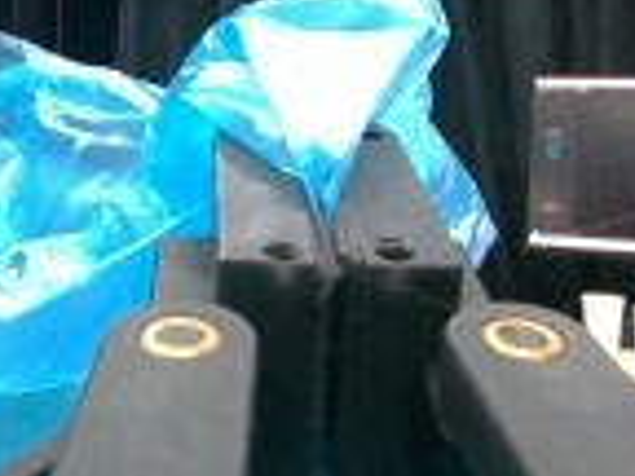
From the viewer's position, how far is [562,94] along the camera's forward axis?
6.550 feet

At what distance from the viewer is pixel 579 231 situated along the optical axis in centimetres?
199.2

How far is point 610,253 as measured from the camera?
1.98 metres

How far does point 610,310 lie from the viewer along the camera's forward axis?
1802 millimetres

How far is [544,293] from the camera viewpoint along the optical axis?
7.553 feet

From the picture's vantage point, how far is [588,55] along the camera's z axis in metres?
2.24

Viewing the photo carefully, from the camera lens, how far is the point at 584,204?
198.9 centimetres
